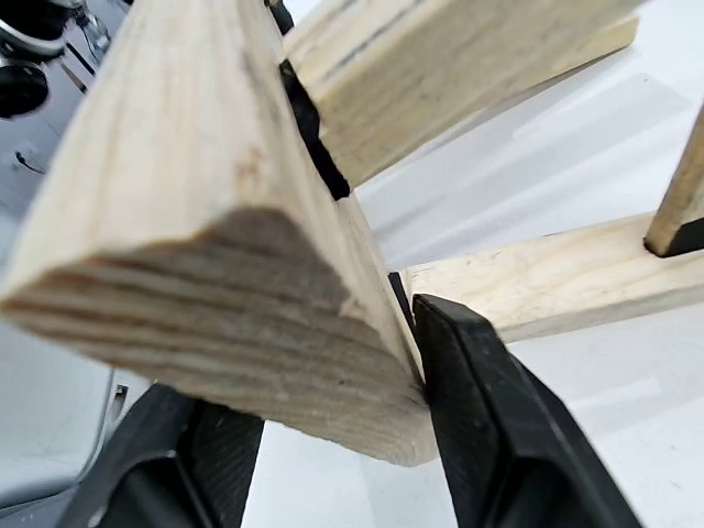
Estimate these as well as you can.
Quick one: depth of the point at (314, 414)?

Approximately 68 millimeters.

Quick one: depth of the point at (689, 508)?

Approximately 113 millimeters.

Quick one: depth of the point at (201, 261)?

Approximately 41 millimeters.

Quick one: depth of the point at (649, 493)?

Approximately 120 millimeters.

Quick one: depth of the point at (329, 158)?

Approximately 60 millimeters.

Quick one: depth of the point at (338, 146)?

Approximately 58 millimeters.

